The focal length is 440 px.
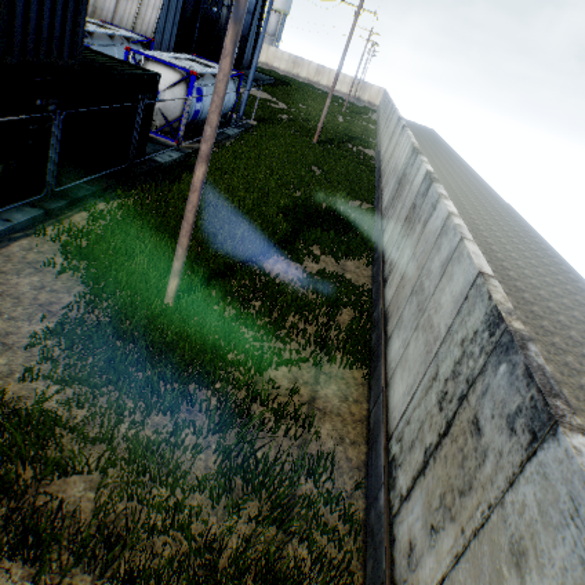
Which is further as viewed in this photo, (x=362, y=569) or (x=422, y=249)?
(x=422, y=249)

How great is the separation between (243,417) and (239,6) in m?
6.37

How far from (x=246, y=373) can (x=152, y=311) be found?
223 centimetres

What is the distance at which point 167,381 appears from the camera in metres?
6.85

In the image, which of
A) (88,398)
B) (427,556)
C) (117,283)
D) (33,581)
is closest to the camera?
(427,556)

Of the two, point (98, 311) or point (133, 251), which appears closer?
point (98, 311)

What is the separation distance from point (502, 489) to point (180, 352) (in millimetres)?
5627

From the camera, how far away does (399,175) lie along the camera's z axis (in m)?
15.1

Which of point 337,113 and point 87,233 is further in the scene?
point 337,113

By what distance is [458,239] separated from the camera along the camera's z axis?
639 cm

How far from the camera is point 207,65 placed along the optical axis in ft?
69.6

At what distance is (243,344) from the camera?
28.3ft

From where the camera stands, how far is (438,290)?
21.6 ft

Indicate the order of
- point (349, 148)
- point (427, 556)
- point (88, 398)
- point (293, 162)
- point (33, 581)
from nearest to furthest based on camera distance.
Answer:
point (427, 556) → point (33, 581) → point (88, 398) → point (293, 162) → point (349, 148)

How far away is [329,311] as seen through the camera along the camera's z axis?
34.2 feet

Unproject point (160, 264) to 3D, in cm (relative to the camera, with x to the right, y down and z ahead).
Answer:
(-286, -68, 991)

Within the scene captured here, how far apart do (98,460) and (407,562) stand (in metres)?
3.68

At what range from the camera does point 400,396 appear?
6.75 metres

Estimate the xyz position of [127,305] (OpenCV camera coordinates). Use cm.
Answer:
(-306, 19, 862)

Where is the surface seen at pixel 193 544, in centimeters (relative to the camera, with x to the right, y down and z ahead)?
(-112, 288, 568)

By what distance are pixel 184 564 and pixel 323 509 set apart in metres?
2.02

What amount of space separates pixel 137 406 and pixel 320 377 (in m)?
3.45

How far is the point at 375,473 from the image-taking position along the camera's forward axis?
663cm
